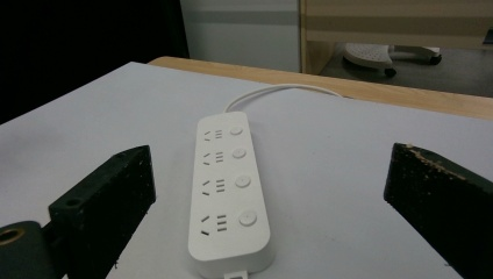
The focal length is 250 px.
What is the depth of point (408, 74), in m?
1.741
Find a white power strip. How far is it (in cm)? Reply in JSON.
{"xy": [230, 247], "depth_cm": 19.5}
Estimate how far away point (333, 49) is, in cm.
208.9
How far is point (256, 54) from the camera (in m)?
1.667
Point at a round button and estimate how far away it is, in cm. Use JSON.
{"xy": [249, 215], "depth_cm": 21.4}
